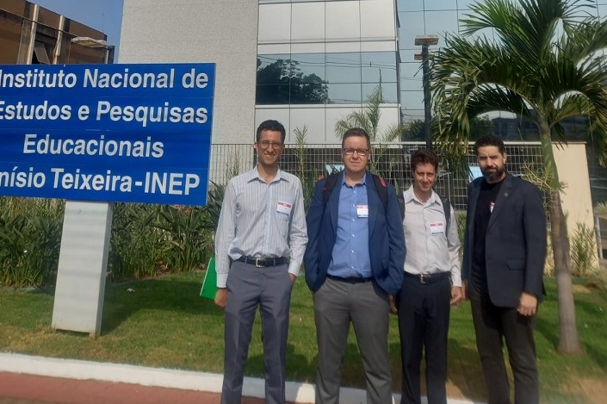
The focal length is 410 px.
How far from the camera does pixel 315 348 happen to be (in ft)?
13.9

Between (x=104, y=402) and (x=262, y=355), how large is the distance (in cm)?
143

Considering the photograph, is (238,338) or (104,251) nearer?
(238,338)

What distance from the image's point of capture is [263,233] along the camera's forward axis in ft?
9.32

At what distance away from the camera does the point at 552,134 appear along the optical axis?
16.3ft

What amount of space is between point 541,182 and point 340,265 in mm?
2610

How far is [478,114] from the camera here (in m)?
4.49

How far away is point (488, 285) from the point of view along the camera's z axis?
271 cm

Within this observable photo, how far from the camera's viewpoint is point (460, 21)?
13.8 ft

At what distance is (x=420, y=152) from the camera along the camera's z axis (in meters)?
2.92

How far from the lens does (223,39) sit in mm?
17145

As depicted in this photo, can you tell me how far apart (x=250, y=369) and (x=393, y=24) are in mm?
15243

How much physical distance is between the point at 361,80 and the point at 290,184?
13508mm

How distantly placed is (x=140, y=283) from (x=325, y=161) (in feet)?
18.4

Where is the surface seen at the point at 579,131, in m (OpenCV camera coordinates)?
(7.92, -2.02, 11.62)

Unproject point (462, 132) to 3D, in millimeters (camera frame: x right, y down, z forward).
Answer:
(1666, -729, 4247)

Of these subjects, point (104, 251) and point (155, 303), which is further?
point (155, 303)

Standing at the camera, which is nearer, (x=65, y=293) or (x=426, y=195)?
(x=426, y=195)

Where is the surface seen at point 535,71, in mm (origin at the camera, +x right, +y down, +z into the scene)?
(2307, -1298, 4024)

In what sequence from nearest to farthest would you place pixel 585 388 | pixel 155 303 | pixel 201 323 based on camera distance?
pixel 585 388 < pixel 201 323 < pixel 155 303

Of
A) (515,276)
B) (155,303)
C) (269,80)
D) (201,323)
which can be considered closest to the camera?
(515,276)

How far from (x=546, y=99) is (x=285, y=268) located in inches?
128

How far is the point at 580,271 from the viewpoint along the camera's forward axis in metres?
8.17
